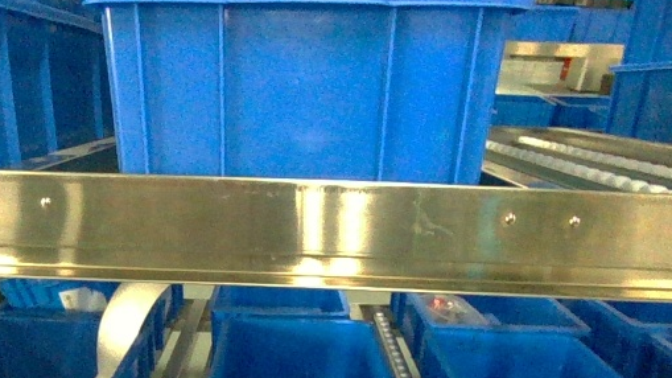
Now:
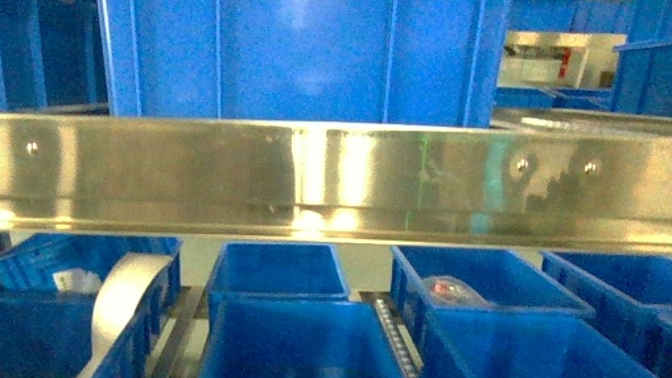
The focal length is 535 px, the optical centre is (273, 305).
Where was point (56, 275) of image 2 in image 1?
[62, 294]
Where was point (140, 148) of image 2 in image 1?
[148, 202]
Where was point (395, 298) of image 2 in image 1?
[395, 311]
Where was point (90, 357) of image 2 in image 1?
[96, 374]
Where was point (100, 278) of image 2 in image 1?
[105, 296]
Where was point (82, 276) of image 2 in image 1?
[87, 295]
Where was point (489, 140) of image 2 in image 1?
[478, 196]
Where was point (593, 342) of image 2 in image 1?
[588, 362]
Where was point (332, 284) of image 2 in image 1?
[332, 302]
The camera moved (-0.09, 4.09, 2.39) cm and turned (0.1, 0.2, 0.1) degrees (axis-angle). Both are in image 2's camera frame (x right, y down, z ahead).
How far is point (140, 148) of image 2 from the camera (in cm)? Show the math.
In image 1: (148, 202)
Lens distortion: small
Without the rotation = (148, 202) rotated by (-0.1, -0.2, -0.1) degrees = (146, 203)
Shift in y = 203 - 148 = 55 px
Pixels from centre = 203 - 305 = -102 px
Depth = (focal length × move down - pixels from centre × move ahead) / shift = (535 × 4.09 - (-102) × 2.39) / 55 = (2188.15 - (-243.78)) / 55 = 2431.93 / 55 = 44.2 cm
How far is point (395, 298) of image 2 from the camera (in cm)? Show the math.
In image 1: (395, 311)
Lens distortion: small
Without the rotation = (395, 311) rotated by (-0.1, -0.2, -0.1) degrees = (393, 312)
Shift in y = 312 - 298 = 14 px
Pixels from centre = 312 - 305 = 7 px
Depth = (focal length × move down - pixels from centre × move ahead) / shift = (535 × 4.09 - 7 × 2.39) / 14 = (2188.15 - 16.73) / 14 = 2171.42 / 14 = 155.1 cm
